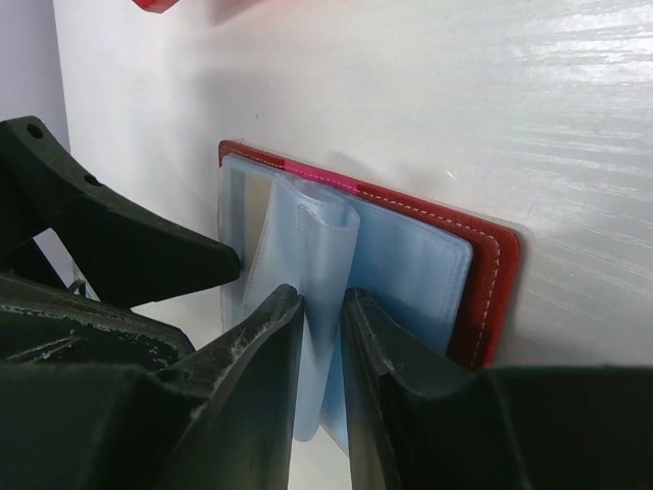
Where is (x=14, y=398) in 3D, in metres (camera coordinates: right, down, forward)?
(-0.023, 0.011, 0.033)

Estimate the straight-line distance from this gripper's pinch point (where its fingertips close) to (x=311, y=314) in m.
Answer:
0.007

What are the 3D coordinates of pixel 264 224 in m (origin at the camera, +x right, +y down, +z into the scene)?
(-0.026, -0.009, 0.184)

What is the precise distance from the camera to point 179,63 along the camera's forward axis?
0.255m

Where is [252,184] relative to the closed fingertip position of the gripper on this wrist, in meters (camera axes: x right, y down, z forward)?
(-0.031, -0.045, 0.047)

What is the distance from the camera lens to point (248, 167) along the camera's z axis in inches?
7.80

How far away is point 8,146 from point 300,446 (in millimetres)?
188

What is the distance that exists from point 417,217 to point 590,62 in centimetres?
5.7

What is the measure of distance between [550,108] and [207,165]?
0.187 m

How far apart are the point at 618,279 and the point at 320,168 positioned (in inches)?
4.08

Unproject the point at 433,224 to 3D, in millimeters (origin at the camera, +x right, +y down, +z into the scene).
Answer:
(30, -6, 125)

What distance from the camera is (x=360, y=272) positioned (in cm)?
14.8

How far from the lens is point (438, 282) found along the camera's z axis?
0.402ft

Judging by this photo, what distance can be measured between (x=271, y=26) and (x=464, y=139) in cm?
10.4

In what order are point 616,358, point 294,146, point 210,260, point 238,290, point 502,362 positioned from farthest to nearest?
point 238,290 → point 210,260 → point 294,146 → point 502,362 → point 616,358

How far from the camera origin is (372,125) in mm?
141

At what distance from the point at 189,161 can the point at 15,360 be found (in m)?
0.150

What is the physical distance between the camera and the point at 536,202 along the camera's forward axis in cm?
10.3

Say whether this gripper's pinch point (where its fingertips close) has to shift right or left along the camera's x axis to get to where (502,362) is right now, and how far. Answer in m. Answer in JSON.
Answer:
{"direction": "right", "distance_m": 0.048}

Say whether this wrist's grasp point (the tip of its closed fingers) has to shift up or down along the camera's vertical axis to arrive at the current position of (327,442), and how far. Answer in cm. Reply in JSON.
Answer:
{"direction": "down", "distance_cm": 6.8}

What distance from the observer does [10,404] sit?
0.106 feet

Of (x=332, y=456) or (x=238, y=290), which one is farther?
(x=238, y=290)

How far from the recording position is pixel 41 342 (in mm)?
143

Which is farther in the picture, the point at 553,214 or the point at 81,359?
the point at 81,359

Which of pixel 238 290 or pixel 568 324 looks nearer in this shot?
pixel 568 324

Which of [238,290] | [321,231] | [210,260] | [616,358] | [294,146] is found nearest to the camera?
[616,358]

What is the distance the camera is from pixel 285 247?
6.65 inches
